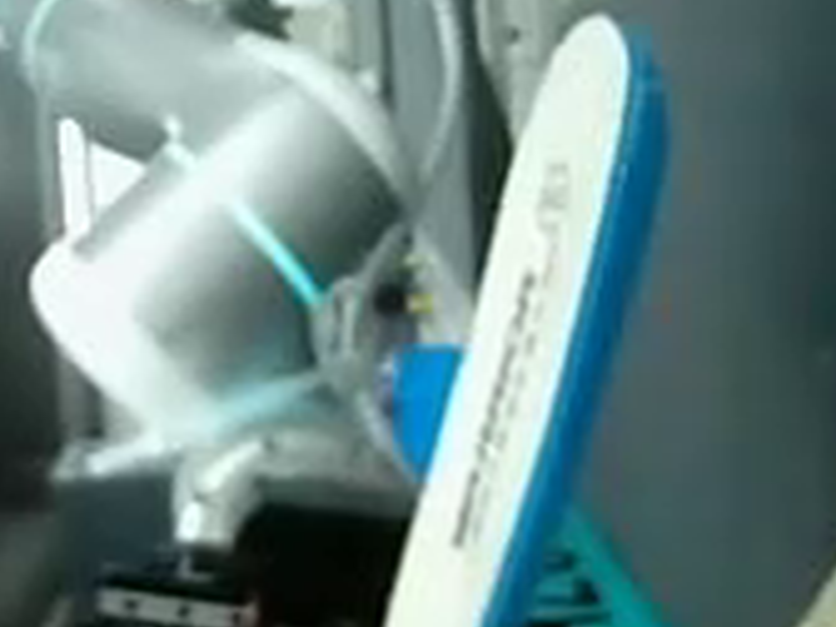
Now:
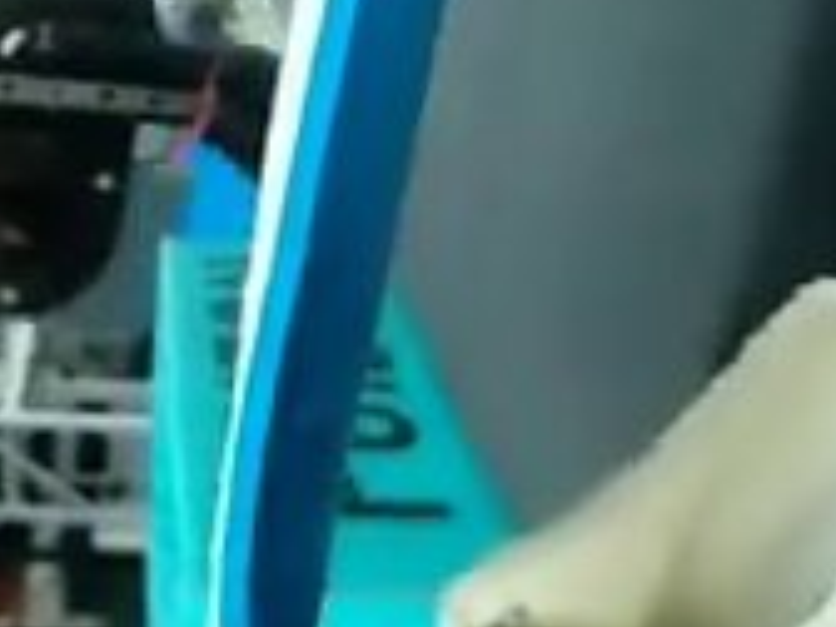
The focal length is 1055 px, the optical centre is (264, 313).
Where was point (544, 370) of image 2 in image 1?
[738, 575]
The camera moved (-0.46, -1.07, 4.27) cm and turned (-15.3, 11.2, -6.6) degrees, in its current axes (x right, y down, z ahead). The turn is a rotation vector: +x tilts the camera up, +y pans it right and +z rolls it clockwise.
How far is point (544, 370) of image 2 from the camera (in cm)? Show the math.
Same point in image 1: (738, 575)
Lens distortion: too large to triangulate
Depth ≈ 46.1 cm
